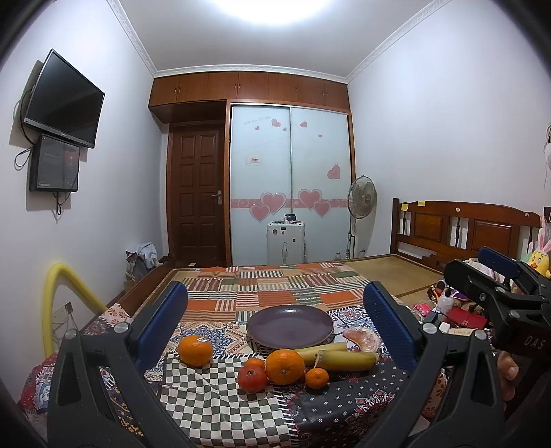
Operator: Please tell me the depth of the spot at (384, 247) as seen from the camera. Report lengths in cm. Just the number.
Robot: 193.6
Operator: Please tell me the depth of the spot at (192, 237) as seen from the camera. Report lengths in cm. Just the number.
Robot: 280.6
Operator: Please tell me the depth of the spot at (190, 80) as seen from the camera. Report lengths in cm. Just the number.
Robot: 201.7
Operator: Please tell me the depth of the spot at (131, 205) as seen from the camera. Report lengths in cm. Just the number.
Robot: 182.1
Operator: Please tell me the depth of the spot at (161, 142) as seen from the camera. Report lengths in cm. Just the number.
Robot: 261.3
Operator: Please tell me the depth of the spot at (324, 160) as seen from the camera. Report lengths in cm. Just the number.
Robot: 241.3
